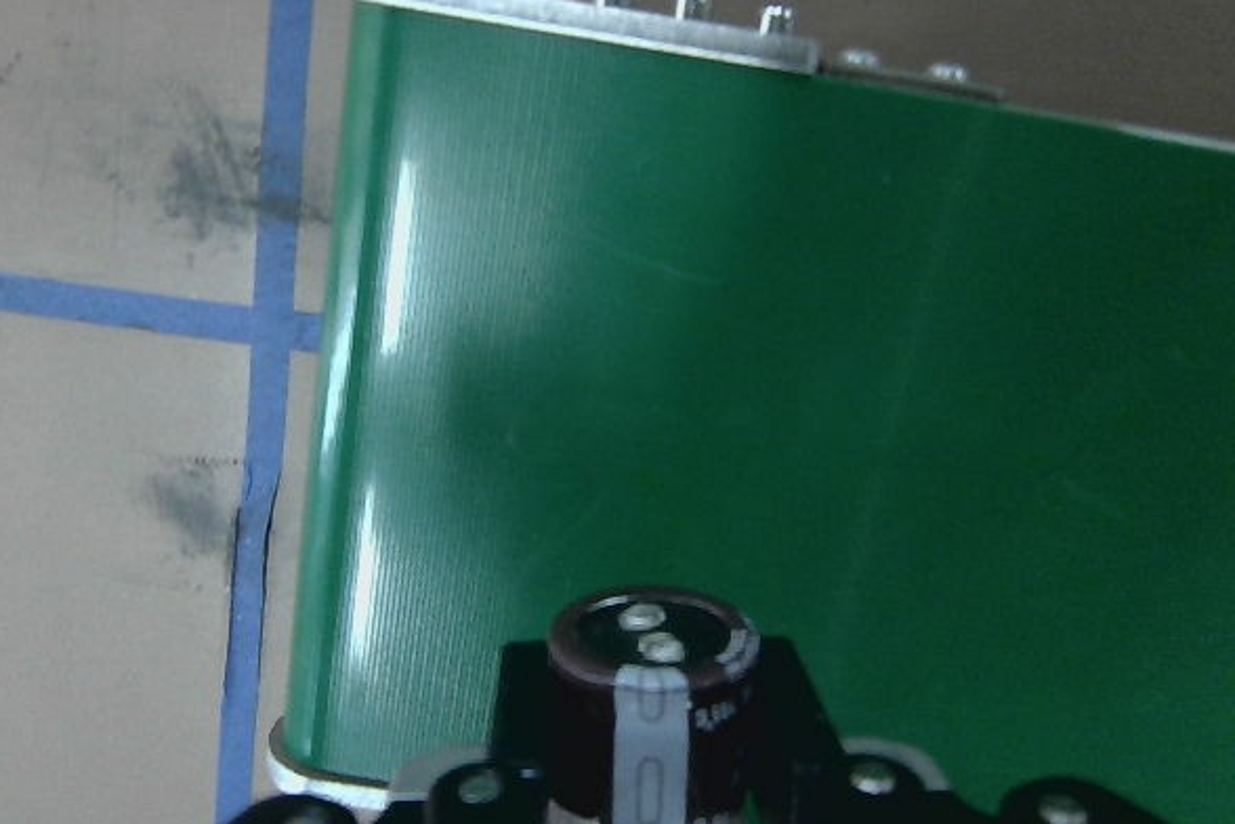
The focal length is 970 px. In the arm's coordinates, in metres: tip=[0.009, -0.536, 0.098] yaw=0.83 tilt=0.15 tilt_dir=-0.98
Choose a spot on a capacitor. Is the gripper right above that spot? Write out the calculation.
Capacitor: pixel (650, 663)
Where the gripper would land: (637, 605)
Gap right in the picture ≈ 0.000 m
Gap up in the picture ≈ 0.024 m (measured parallel to the ground, though from here the point appears below the landing spot)
Picture right, in the arm's axes = (cos(yaw), sin(yaw)) = (cos(0.83), sin(0.83)) = (0.675, 0.738)
Picture up, in the arm's axes = (-sin(yaw), cos(yaw)) = (-0.738, 0.675)
Move = gap right × picture right + gap up × picture up = 0.000 × (0.675, 0.738) + 0.024 × (-0.738, 0.675) = (-0.018, 0.016) m
New position = tip + move = (0.009, -0.536) + (-0.018, 0.016) = (-0.009, -0.520) m
Distance to move = √((-0.018)² + 0.016²) = 0.024 m
Lined up (within 0.02 m)? 0.024 ≥ 0.02, so no
